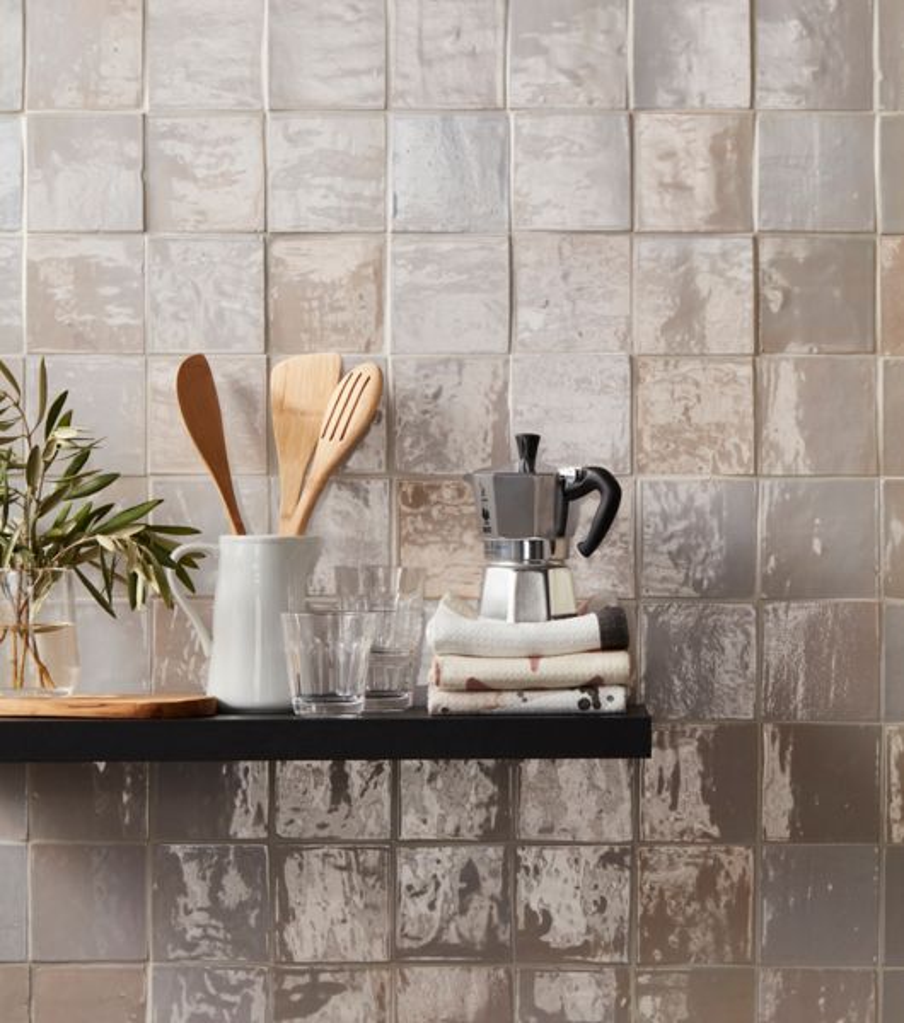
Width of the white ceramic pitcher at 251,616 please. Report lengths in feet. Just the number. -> 0.3
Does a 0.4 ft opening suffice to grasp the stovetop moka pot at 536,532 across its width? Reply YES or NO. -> YES
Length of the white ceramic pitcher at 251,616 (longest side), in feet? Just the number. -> 0.5
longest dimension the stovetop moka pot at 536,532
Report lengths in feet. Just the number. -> 0.5
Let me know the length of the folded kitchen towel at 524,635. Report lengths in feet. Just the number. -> 0.5
